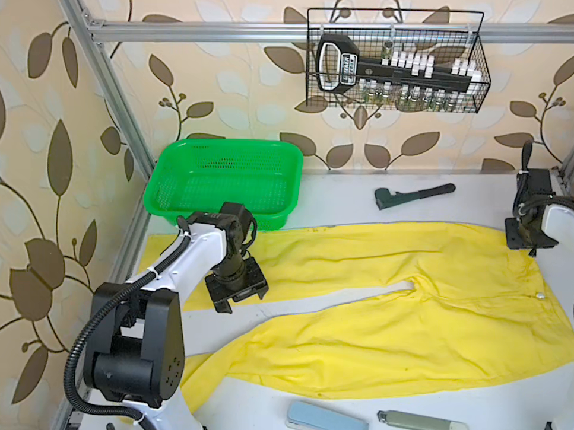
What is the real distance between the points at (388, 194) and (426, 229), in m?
0.140
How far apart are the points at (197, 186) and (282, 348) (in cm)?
53.2
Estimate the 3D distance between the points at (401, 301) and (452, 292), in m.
0.119
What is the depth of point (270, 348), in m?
0.907
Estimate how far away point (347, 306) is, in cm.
96.8
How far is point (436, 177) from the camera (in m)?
1.231
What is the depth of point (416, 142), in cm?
118.9
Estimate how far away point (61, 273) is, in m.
0.890
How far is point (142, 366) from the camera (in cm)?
48.3
